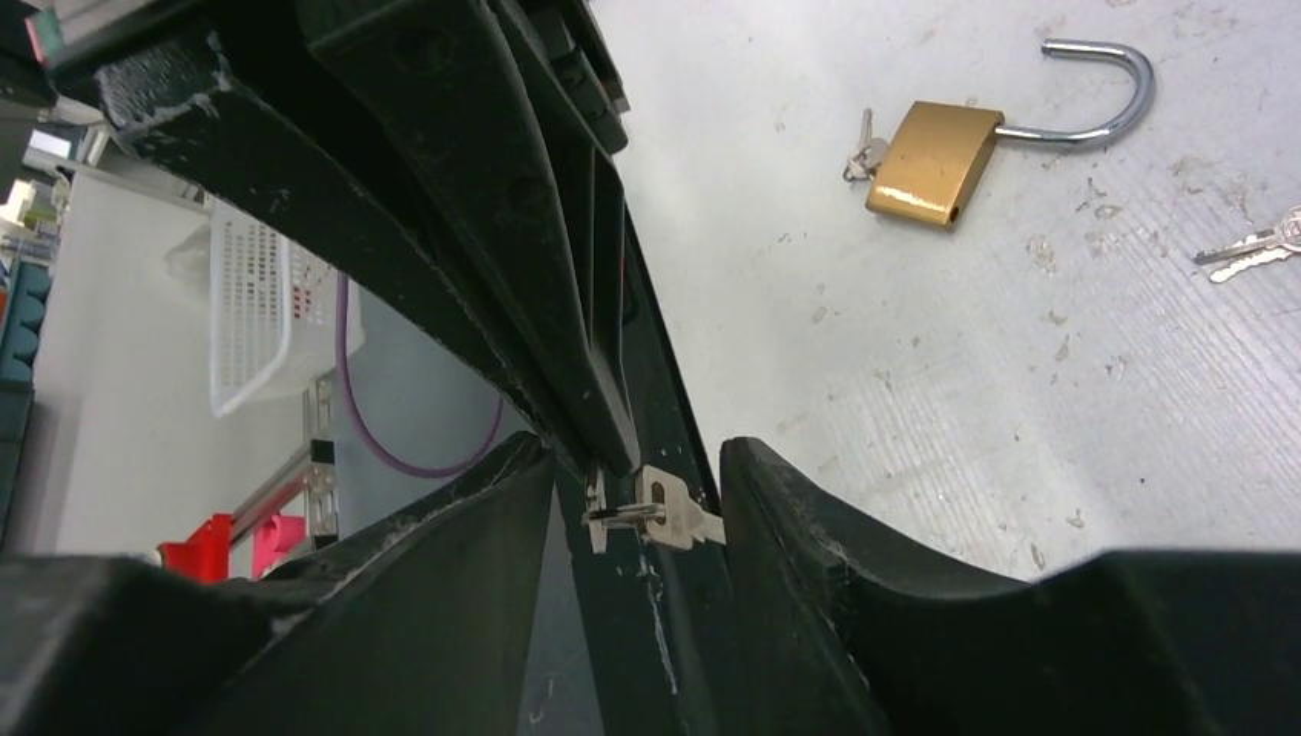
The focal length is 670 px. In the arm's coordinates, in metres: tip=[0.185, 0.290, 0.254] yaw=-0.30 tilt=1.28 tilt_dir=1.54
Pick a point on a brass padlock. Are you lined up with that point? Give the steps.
Brass padlock: pixel (928, 167)
Going straight down, the gripper lands at: (972, 515)
Offset right in the image ≈ 0.009 m, ignoring height (the point only appears left of the landing spot because of the viewpoint)
Offset up in the image ≈ 0.185 m
Image right, in the arm's axes = (cos(yaw), sin(yaw)) = (cos(-0.30), sin(-0.30)) = (0.955, -0.296)
Image up, in the arm's axes = (-sin(yaw), cos(yaw)) = (0.296, 0.955)
Move = offset right × image right + offset up × image up = 0.009 × (0.955, -0.296) + 0.185 × (0.296, 0.955) = (0.063, 0.174) m
Target = tip + move = (0.185, 0.290) + (0.063, 0.174) = (0.248, 0.464) m
Length of the move = √(0.063² + 0.174²) = 0.185 m
Lined up (within 0.02 m)? 0.185 ≥ 0.02, so no
